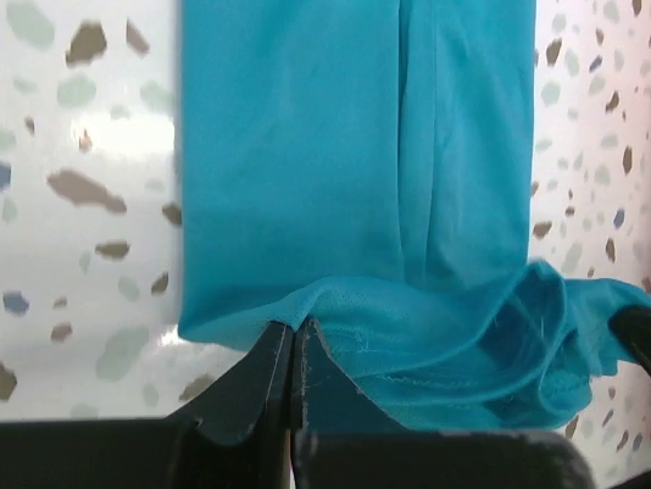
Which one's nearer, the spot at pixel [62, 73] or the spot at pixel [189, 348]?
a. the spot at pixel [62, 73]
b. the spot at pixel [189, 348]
a. the spot at pixel [62, 73]
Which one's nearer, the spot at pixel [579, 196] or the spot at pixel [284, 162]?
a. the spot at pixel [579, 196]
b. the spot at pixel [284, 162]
b. the spot at pixel [284, 162]
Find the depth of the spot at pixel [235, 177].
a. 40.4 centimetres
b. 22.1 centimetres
b. 22.1 centimetres
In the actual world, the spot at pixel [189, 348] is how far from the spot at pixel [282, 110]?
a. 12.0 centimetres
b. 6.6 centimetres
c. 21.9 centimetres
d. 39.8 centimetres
a. 12.0 centimetres
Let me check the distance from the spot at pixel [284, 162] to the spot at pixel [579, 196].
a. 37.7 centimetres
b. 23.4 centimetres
b. 23.4 centimetres
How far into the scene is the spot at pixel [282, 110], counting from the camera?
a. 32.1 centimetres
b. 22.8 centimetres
b. 22.8 centimetres
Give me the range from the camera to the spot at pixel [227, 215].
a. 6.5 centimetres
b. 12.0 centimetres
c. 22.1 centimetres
c. 22.1 centimetres
